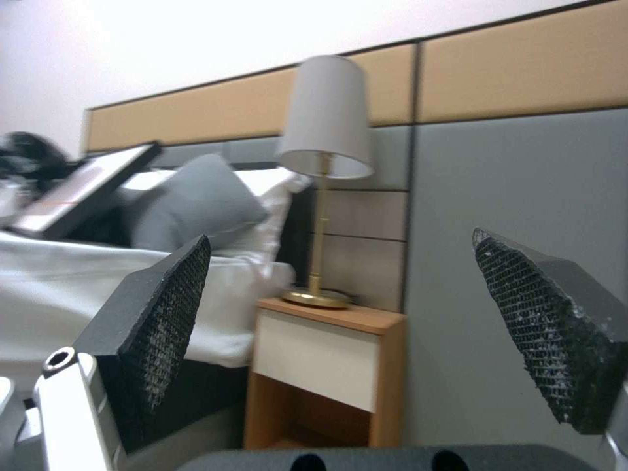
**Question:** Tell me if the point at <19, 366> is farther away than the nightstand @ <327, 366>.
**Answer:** nope

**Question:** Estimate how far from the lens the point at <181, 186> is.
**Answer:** 795 mm

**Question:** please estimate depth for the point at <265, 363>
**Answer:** 943 mm

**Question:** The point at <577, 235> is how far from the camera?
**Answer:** 795 mm

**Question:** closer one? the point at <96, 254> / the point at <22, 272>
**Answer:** the point at <22, 272>

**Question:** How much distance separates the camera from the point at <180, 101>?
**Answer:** 1467 mm

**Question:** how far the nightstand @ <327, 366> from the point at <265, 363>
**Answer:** 200 mm

